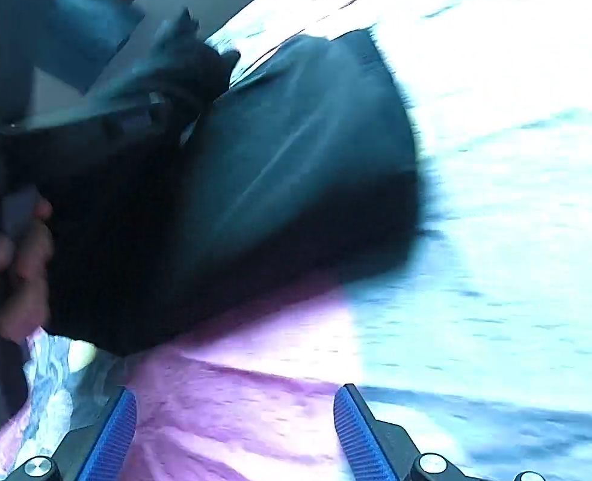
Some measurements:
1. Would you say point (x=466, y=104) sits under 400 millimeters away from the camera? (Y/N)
Y
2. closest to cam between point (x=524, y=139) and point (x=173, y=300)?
Point (x=524, y=139).
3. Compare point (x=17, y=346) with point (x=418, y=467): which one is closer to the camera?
Looks like point (x=418, y=467).
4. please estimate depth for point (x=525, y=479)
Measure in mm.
The camera is 64 millimeters from point (x=525, y=479).
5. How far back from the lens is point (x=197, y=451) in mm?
The camera is 156 millimeters from point (x=197, y=451).
